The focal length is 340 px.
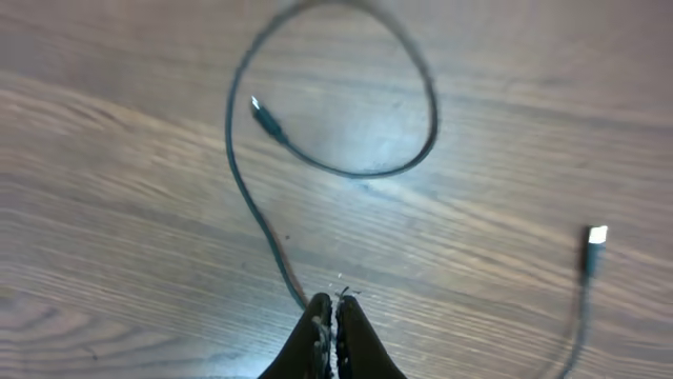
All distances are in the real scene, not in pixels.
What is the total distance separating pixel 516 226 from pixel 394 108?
142 mm

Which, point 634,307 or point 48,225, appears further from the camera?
point 634,307

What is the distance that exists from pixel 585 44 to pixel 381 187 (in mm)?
213

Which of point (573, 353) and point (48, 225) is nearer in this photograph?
point (48, 225)

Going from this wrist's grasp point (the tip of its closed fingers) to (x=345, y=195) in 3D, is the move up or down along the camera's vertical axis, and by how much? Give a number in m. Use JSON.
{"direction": "up", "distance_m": 0.030}

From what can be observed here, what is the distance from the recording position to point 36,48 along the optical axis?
249 mm

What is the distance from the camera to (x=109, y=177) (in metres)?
0.256

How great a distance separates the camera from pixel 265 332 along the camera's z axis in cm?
27.0

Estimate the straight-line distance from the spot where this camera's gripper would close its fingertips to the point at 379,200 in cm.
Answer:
18.4

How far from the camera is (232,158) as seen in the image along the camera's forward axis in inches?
10.34

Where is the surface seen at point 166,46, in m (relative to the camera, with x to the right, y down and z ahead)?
(-0.130, -0.109, 0.257)

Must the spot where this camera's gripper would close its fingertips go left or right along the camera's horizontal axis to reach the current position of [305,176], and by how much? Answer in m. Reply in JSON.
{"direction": "left", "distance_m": 0.024}

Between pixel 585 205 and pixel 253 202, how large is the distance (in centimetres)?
27.8

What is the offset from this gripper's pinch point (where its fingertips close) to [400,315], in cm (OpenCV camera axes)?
(5.2, 6.8, 18.4)

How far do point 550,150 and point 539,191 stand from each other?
0.117 feet

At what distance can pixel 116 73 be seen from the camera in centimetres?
25.5

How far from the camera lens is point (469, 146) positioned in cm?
28.0

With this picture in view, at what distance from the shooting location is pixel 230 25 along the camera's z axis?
0.261 m

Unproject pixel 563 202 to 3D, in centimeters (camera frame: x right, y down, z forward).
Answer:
(19.2, 1.1, 28.8)

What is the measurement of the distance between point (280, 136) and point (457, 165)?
0.145 metres

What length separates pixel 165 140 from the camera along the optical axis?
10.19 inches

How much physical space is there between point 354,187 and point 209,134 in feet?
0.392

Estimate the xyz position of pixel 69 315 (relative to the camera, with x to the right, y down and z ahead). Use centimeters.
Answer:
(-20.3, 9.5, 25.7)

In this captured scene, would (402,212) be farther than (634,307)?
No

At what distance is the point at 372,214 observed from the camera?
0.274 m
